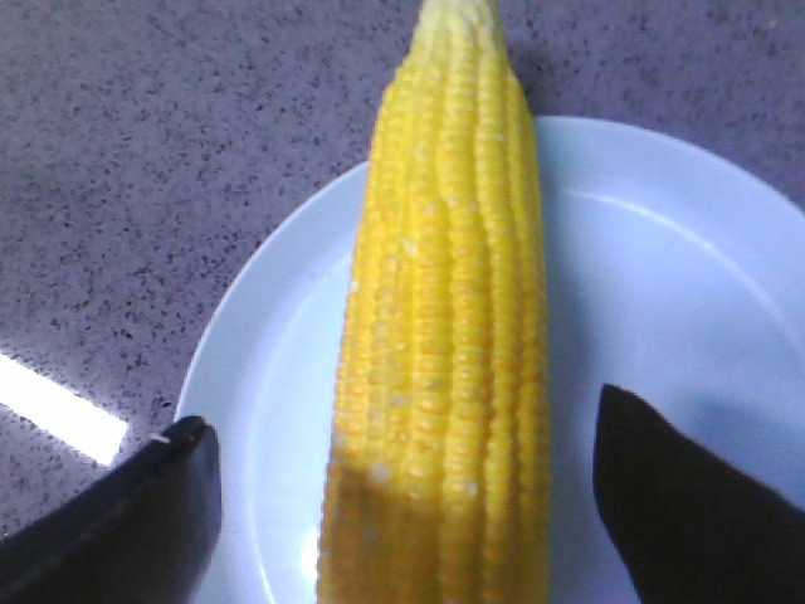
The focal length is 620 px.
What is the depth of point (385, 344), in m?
0.134
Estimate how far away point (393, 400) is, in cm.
13.0
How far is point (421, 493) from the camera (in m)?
0.122
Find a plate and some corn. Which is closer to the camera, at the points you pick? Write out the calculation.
Plate: at (654, 252), depth ≈ 16.9 cm
Corn: at (440, 316), depth ≈ 12.9 cm
Depths: 12.9 < 16.9
Answer: corn
